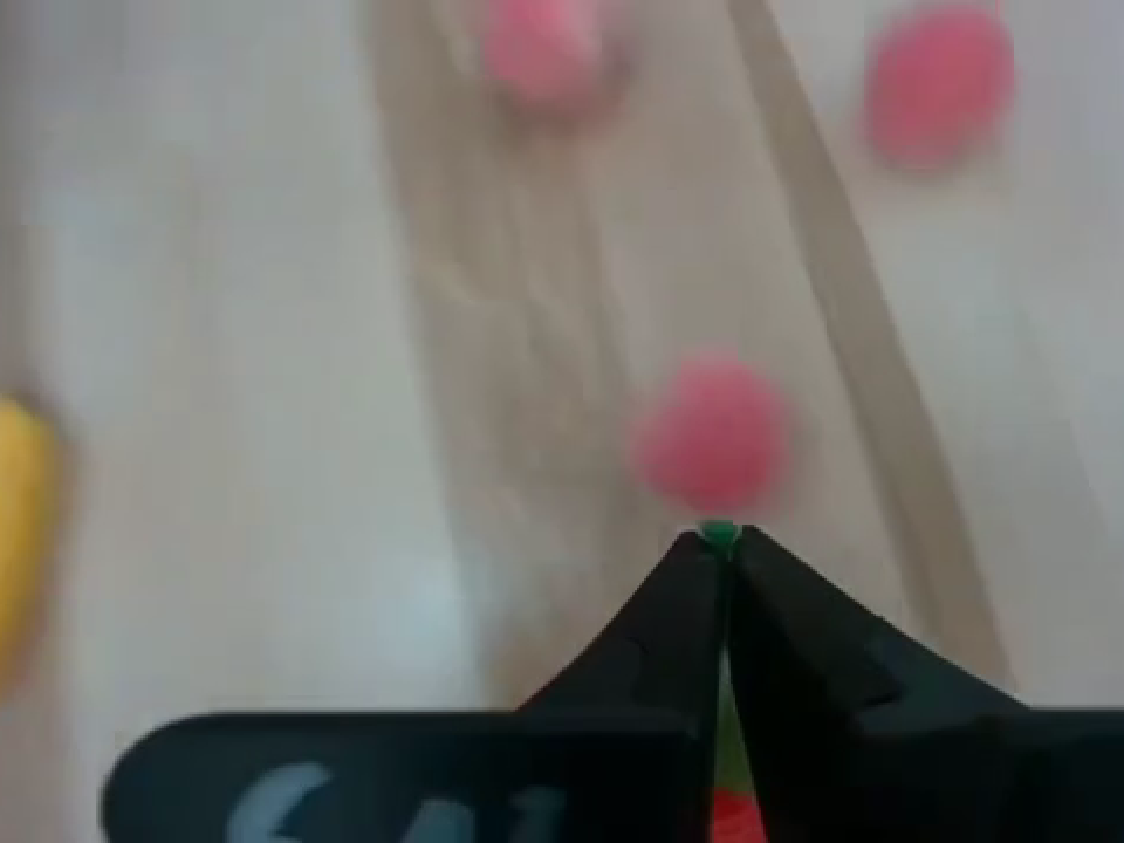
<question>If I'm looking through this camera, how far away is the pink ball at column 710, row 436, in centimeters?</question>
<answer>It's about 17 centimeters away.</answer>
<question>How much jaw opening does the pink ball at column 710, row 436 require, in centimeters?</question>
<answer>Looks like 3 centimeters.</answer>
